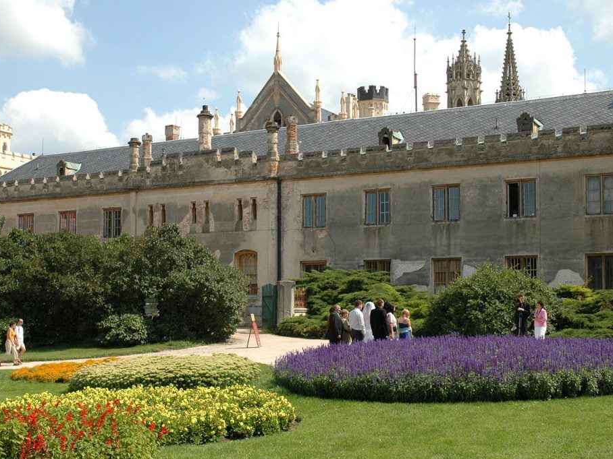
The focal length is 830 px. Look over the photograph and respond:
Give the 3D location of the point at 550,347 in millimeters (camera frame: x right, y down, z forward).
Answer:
(4855, 2350, 16426)

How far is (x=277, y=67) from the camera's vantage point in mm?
64710

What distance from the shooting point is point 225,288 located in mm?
29731

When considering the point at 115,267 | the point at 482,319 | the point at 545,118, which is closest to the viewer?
the point at 482,319

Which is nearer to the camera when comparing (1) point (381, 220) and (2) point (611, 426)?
(2) point (611, 426)

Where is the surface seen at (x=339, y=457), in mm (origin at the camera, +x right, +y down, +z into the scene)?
(454, 3166, 11481)

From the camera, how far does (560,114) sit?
36.3 meters

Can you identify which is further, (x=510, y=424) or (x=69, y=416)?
(x=510, y=424)

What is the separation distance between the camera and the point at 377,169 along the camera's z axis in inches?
1409

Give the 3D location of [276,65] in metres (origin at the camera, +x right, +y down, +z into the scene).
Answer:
(-2.35, -12.86, 64.90)

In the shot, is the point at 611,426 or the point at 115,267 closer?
the point at 611,426

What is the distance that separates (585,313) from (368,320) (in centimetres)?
718

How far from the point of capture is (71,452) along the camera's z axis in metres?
9.76

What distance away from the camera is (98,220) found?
42660mm

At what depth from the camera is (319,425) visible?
13.6m

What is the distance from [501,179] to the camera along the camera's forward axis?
33493 mm

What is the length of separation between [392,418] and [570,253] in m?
20.2

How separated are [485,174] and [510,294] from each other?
11.3 meters

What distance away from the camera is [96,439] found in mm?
10015

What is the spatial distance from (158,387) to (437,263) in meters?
20.5

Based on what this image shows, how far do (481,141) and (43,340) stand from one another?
62.6 feet

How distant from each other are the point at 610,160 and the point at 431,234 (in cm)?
763

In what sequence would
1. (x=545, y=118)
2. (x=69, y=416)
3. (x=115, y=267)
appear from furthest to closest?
(x=545, y=118) > (x=115, y=267) > (x=69, y=416)
